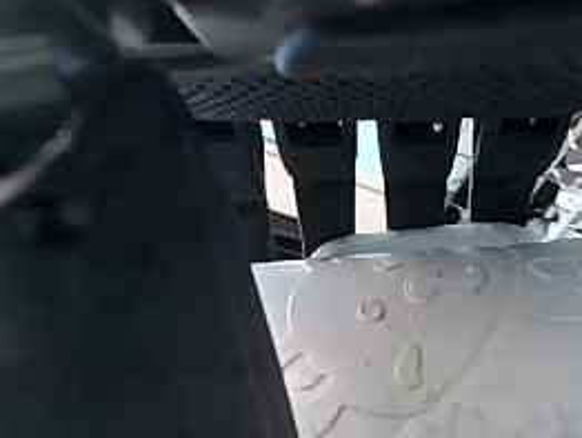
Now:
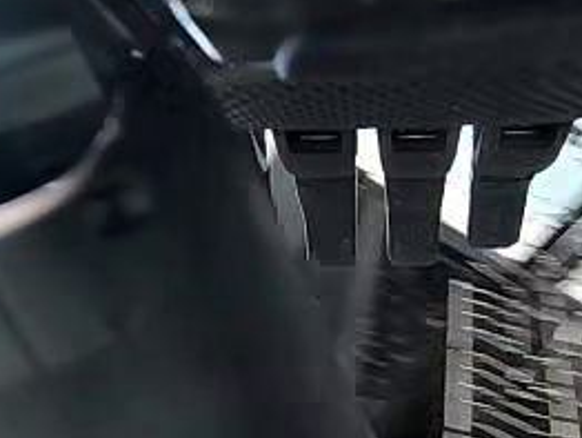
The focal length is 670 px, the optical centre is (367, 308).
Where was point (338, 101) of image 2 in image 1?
on the gripper
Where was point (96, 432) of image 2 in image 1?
on the gripper
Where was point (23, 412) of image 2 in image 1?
on the gripper
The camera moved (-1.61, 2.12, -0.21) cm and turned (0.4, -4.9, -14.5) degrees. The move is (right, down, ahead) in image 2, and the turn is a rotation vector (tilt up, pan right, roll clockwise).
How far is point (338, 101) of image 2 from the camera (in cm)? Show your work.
Match in image 1: it moves with the camera, so can't triangulate
Estimated depth ~ 7.8 cm
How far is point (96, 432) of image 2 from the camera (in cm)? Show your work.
Match in image 1: it moves with the camera, so can't triangulate
Estimated depth ~ 5.7 cm
